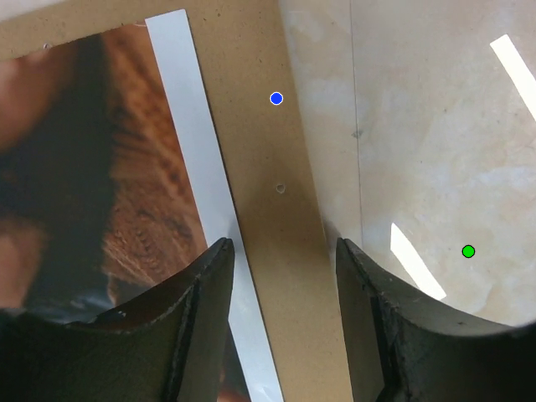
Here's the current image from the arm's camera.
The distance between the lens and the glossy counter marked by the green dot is 142 millimeters.
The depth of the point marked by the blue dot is 139 millimeters.
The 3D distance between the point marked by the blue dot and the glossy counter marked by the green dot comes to 98 millimeters.
